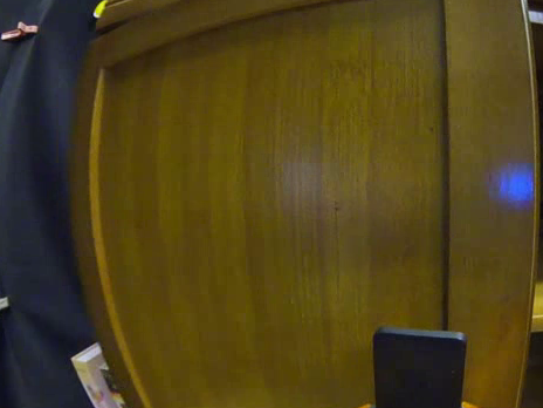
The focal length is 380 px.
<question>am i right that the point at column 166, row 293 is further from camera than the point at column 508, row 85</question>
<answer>yes</answer>
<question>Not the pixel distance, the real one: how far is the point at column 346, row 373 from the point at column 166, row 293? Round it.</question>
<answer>11 cm</answer>
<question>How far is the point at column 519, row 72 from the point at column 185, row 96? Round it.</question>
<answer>15 cm</answer>
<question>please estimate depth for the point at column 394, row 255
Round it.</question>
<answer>14 cm</answer>
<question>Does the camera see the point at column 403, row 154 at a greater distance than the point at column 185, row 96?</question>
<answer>no</answer>
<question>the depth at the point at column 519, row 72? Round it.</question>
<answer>11 cm</answer>
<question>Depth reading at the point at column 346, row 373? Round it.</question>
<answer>15 cm</answer>
